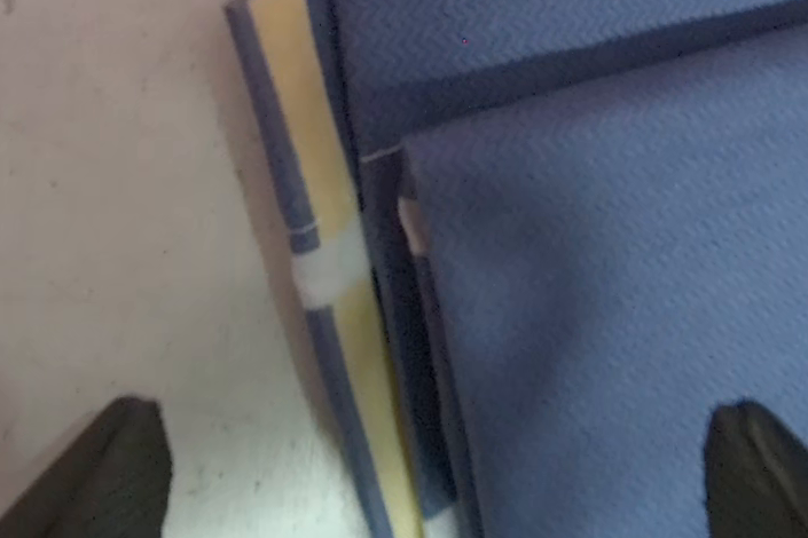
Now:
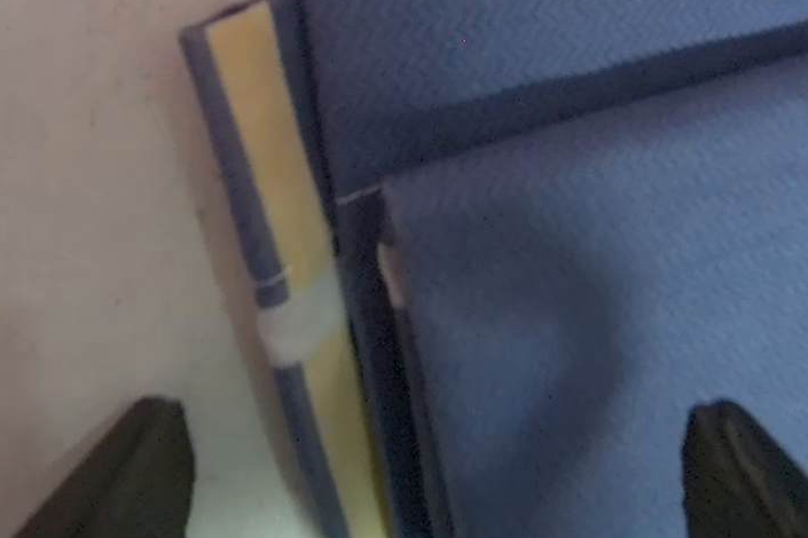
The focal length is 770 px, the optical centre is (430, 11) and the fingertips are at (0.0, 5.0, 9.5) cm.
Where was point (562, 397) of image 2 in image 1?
[566, 339]
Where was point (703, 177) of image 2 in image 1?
[690, 139]
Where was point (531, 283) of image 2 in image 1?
[536, 232]
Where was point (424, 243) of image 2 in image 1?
[440, 191]
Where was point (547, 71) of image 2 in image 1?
[548, 44]
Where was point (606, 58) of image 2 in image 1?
[601, 33]
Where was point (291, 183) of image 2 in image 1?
[321, 142]
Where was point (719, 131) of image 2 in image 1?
[704, 96]
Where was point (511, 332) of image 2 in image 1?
[520, 276]
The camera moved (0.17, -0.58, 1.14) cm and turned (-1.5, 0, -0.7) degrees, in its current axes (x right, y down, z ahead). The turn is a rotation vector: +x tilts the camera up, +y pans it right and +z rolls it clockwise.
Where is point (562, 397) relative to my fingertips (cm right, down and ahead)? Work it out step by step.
Same point in image 1: (566, 339)
Lens distortion: small
Without the rotation = (566, 339) rotated by (1.5, 0, 0.7) degrees = (561, 317)
Shift in y = 317 - 397 = -80 px
Pixels from centre = 317 - 11 = 306 px
Depth = (focal length * move down - pixels from centre * move ahead) / shift = (770 * (-0.58) - 306 * 1.14) / (-80) = (-446.6 - 348.84) / (-80) = -795.44 / (-80) = 9.9 cm
Right of the camera ~ 1.7 cm
Down from the camera ~ 4.7 cm
From the fingertips = (right, down, depth) - fingertips = (1.7, 4.7, 9.9) - (0.0, 5.0, 9.5) = (1.7, -0.3, 0.4) cm
Between the fingers? maybe
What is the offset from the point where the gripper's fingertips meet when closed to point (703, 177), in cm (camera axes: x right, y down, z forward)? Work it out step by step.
Same point in image 1: (690, 139)
Lens distortion: small
Without the rotation = (690, 139) rotated by (1.5, 0, 0.7) degrees = (687, 122)
Shift in y = 122 - 177 = -55 px
Pixels from centre = 122 - 11 = 111 px
Depth = (focal length * move down - pixels from centre * move ahead) / shift = (770 * (-0.58) - 111 * 1.14) / (-55) = (-446.6 - 126.54) / (-55) = -573.14 / (-55) = 10.4 cm
Right of the camera = (x - centre x) * depth / focal length = (703 - 430) * 10.4 / 770 = 3.7 cm
Down from the camera = (y - centre y) * depth / focal length = (177 - 11) * 10.4 / 770 = 2.2 cm
From the fingertips = (right, down, depth) - fingertips = (3.7, 2.2, 10.4) - (0.0, 5.0, 9.5) = (3.7, -2.8, 0.9) cm
Between the fingers? no
